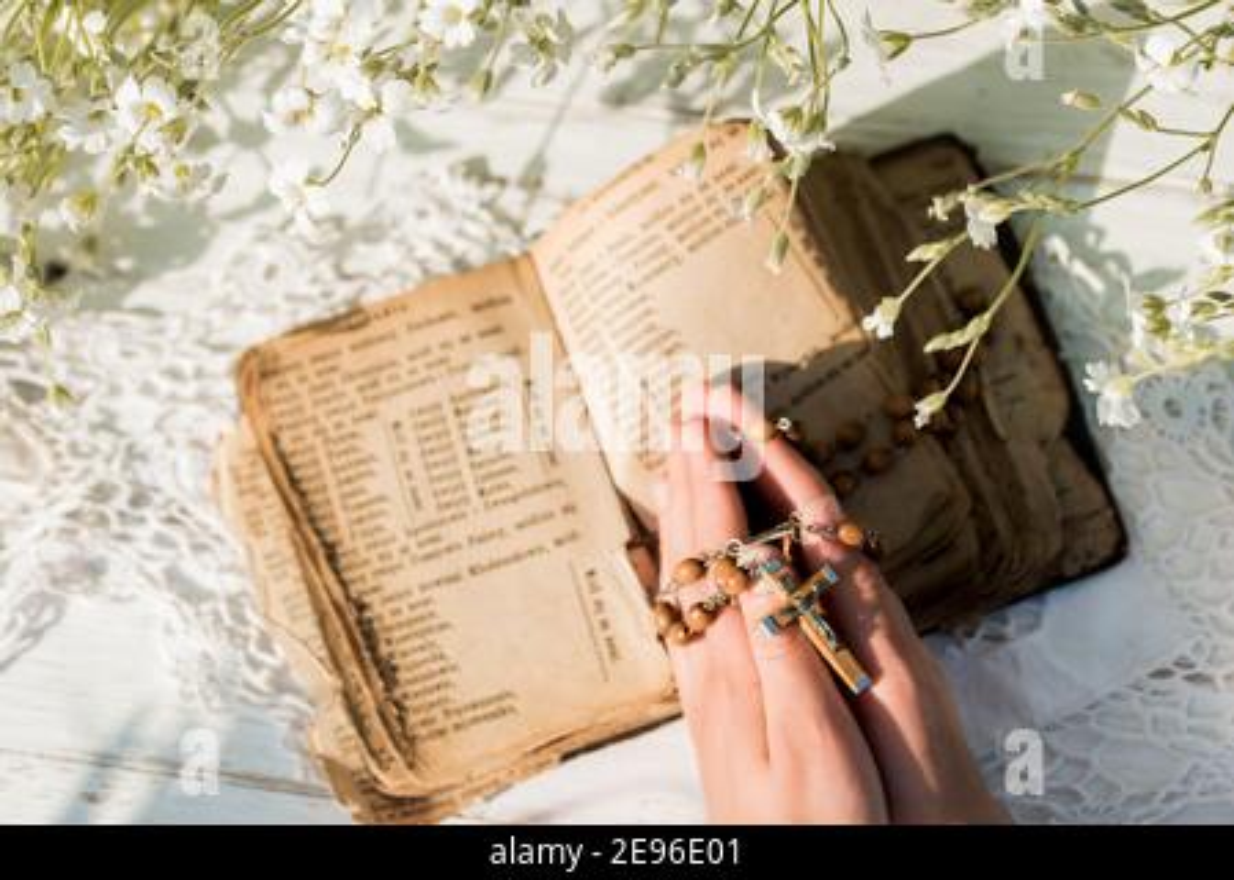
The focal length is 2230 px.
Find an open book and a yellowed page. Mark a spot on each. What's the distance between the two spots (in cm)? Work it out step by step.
Open book: at (562, 537), depth ≈ 67.3 cm
Yellowed page: at (452, 537), depth ≈ 68.0 cm
Difference in the image plane ≈ 3.4 cm
Depth difference = 68.0 - 67.3 = 0.7 cm
Straight-line distance = sqrt(difference in the image plane^2 + depth difference^2) = sqrt(3.4^2 + 0.7^2) = 3.5 cm
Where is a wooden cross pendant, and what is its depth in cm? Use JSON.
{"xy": [812, 620], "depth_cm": 63.2}
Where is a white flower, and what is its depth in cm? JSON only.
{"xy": [792, 127], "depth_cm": 54.9}
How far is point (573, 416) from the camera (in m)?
0.677
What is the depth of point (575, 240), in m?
0.674
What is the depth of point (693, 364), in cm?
65.8
